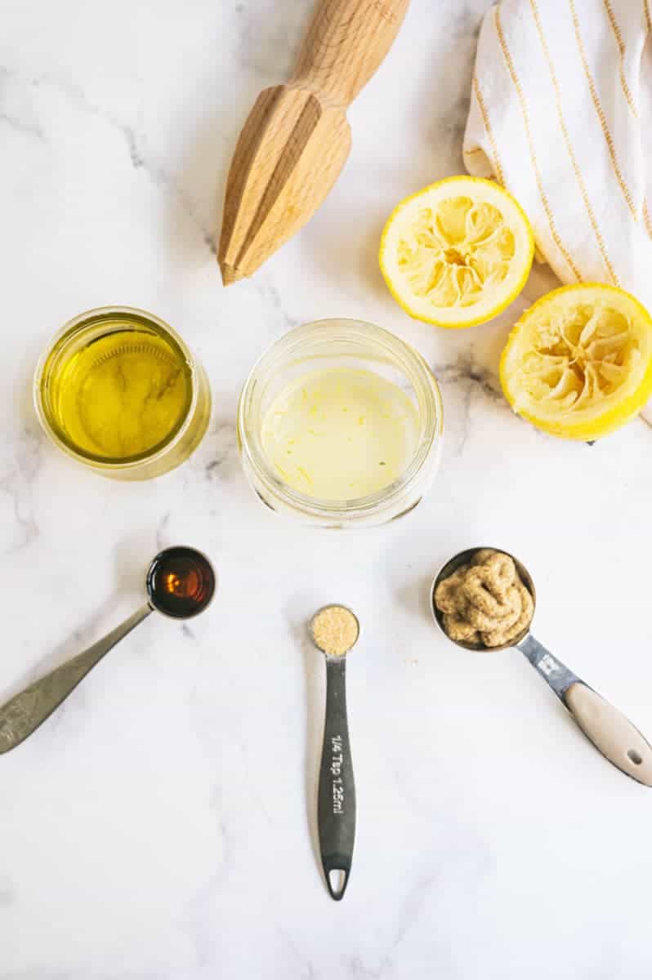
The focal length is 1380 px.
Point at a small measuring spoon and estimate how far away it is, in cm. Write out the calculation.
Pixel: (337, 768)
Opposite edges: (337, 603), (337, 901)
Apparent size = 901 - 603 = 298 px
Actual size ≈ 11.8 cm
Distance from the camera = focal length * actual size / apparent size = 1380 * 11.8 / 298 = 54.6 cm
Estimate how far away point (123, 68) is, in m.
0.563
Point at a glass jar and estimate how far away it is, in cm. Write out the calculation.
Pixel: (341, 354)
Opposite edges: (323, 319), (359, 525)
Apparent size = sqrt((359 - 323)^2 + (525 - 319)^2) = 209 px
Actual size ≈ 7.9 cm
Distance from the camera = focal length * actual size / apparent size = 1380 * 7.9 / 209 = 52.2 cm
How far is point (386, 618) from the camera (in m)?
0.559
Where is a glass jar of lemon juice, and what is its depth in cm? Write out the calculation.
Pixel: (339, 425)
Opposite edges: (314, 323), (364, 523)
Apparent size = sqrt((364 - 314)^2 + (523 - 323)^2) = 206 px
Actual size ≈ 8.1 cm
Distance from the camera = focal length * actual size / apparent size = 1380 * 8.1 / 206 = 54.3 cm
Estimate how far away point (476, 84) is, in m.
0.546
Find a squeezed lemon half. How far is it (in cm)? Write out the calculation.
Pixel: (457, 251)
Opposite edges: (392, 294), (521, 210)
Apparent size = sqrt((521 - 392)^2 + (294 - 210)^2) = 154 px
Actual size ≈ 5.9 cm
Distance from the camera = focal length * actual size / apparent size = 1380 * 5.9 / 154 = 52.9 cm
